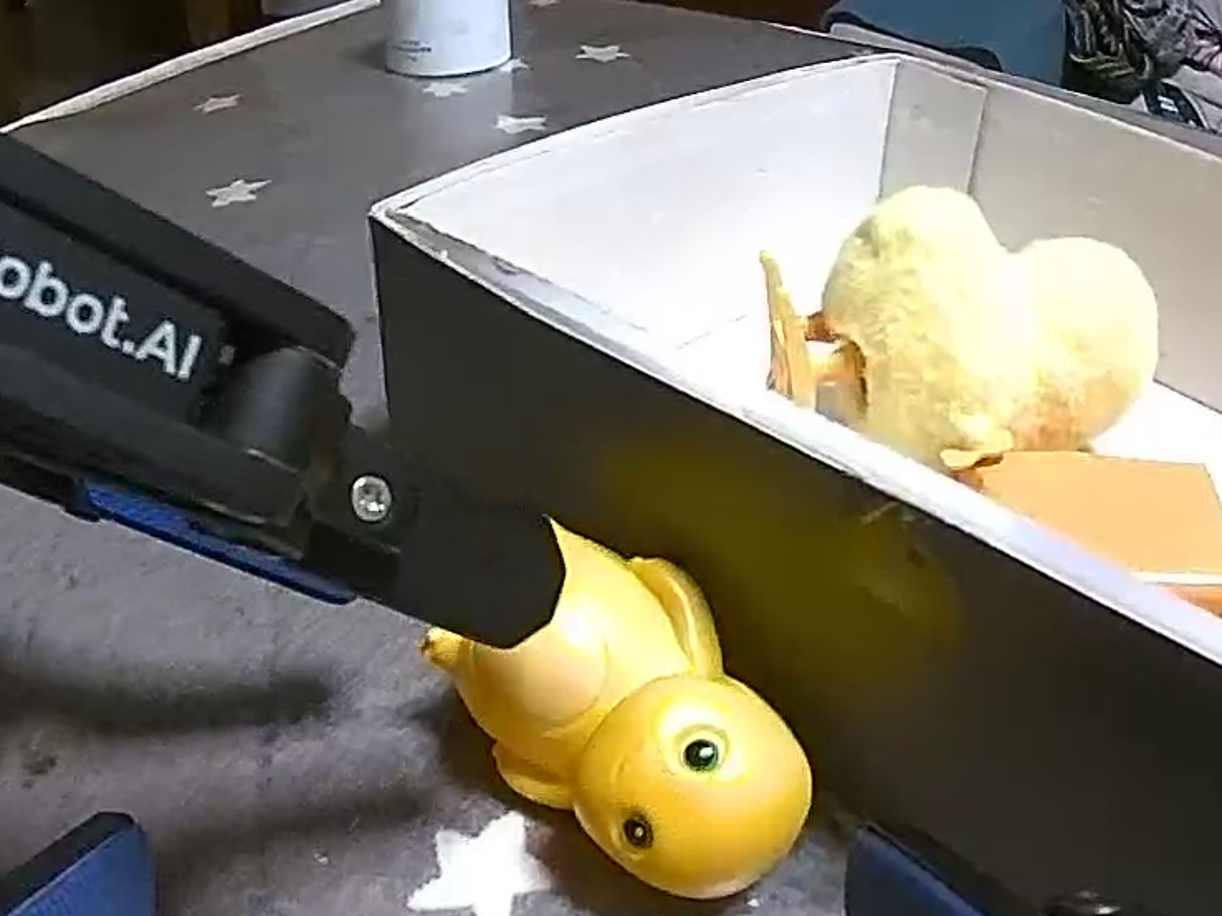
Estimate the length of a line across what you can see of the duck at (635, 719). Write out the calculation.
Real size ~ 3.9 cm
Opposite edges: (536, 806), (718, 648)
Apparent size = sqrt((718 - 536)**2 + (806 - 648)**2) = 241 px
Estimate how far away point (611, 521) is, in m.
0.216
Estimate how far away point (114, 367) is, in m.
0.095
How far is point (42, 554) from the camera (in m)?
0.273
